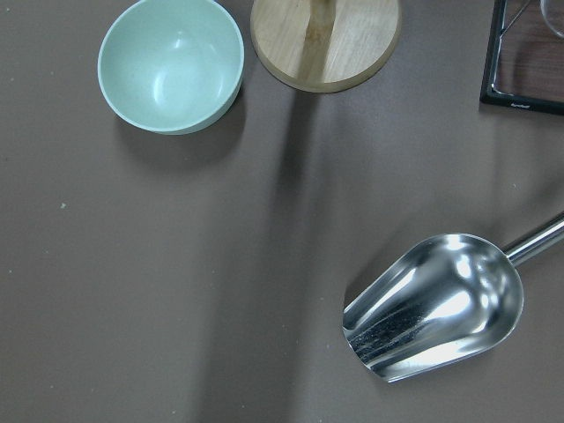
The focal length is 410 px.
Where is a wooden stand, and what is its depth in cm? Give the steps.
Pixel: (322, 46)
Edges: (254, 46), (394, 46)
Apparent size = 394 − 254 = 140 px
Physical size ≈ 13.7 cm
Distance = focal length × physical size / apparent size = 410 × 13.7 / 140 = 40.1 cm
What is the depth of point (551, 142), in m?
0.373
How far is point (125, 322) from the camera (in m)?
0.390
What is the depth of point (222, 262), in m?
0.389
